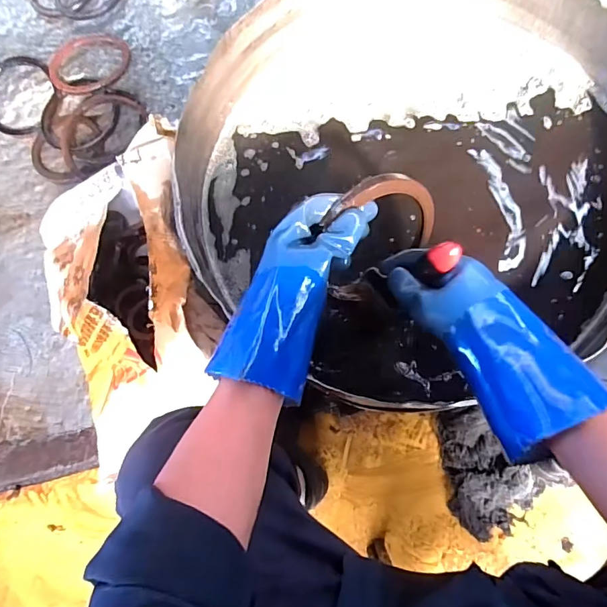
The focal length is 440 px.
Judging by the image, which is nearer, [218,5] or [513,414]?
[513,414]

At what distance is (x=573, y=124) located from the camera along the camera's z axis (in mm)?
570

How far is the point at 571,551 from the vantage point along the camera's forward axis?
0.704 m

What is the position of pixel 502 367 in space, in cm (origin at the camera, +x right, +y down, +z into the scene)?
(15.4, 5.0, 33.3)

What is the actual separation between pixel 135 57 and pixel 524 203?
0.820m

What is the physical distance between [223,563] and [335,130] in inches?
20.32

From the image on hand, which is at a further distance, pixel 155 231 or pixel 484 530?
pixel 484 530

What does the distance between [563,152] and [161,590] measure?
2.078 ft

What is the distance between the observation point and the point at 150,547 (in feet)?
0.921

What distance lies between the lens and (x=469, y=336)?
1.183 feet

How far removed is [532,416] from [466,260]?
147 millimetres

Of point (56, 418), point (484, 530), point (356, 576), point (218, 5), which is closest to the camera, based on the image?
point (356, 576)

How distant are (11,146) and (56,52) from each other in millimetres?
218

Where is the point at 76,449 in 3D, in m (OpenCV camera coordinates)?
(-0.395, 0.257, 0.779)

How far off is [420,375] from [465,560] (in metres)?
0.425

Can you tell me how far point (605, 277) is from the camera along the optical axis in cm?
52.4

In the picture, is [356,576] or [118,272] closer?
[356,576]

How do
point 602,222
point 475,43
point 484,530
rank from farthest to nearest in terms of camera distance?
point 484,530
point 475,43
point 602,222

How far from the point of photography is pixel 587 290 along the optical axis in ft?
1.721

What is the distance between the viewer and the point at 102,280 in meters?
0.774

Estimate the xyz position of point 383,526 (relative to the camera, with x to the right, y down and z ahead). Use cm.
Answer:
(14.0, 38.8, 74.9)

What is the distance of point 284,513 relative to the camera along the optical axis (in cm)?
39.1

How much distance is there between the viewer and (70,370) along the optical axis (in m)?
0.818
